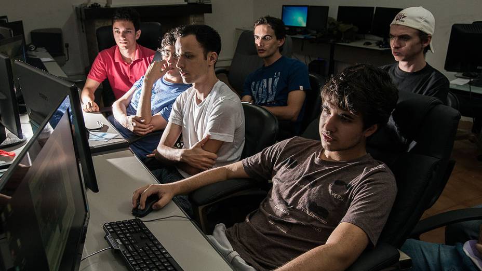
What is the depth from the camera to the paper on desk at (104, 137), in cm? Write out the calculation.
Opposite edges: (89, 134), (119, 136)
Actual size across the view ≈ 15.6 cm
Size in pixels = √((119 − 89)² + (136 − 134)²) = 30 px
Focal length ≈ 400 px
Depth = focal length × actual size / size in pixels = 400 × 15.6 / 30 = 208.0 cm
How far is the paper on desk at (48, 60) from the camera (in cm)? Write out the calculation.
Opposite edges: (40, 60), (55, 60)
Actual size across the view ≈ 13.9 cm
Size in pixels = 55 − 40 = 15 px
Depth = focal length × actual size / size in pixels = 400 × 13.9 / 15 = 370.7 cm
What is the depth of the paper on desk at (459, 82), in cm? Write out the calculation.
Opposite edges: (450, 82), (469, 80)
Actual size across the view ≈ 15.9 cm
Size in pixels = √((469 − 450)² + (82 − 80)²) = 19 px
Depth = focal length × actual size / size in pixels = 400 × 15.9 / 19 = 334.7 cm
